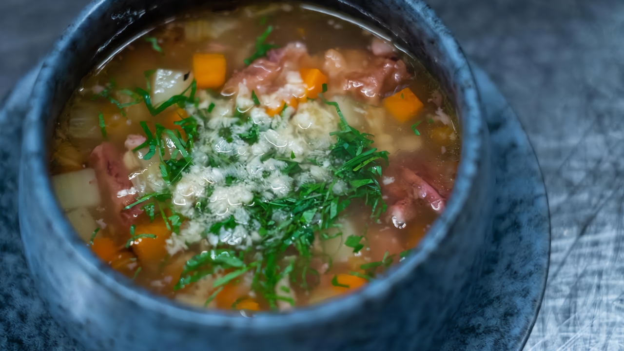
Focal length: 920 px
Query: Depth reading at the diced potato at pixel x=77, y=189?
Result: It's roughly 244mm from the lens.
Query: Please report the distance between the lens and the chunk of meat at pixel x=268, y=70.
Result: Roughly 273mm from the viewpoint.
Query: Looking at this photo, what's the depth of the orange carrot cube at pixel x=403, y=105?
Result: 264mm, roughly.
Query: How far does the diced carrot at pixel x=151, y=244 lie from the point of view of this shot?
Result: About 243mm from the camera.
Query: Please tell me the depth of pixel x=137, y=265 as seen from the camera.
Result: 241mm, roughly.
